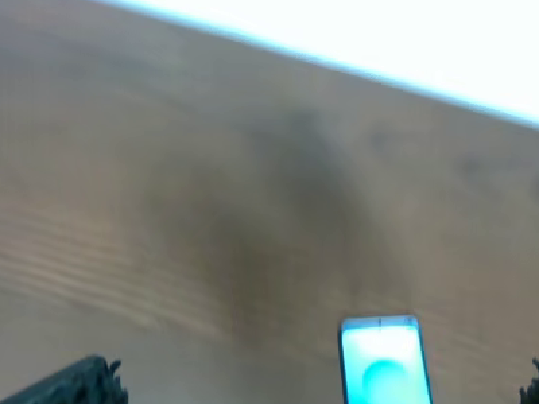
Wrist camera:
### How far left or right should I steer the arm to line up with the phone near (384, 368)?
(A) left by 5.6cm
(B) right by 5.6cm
B

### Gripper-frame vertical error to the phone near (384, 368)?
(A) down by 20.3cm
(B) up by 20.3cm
A

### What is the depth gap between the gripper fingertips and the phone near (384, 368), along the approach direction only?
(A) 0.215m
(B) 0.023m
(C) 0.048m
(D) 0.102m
A

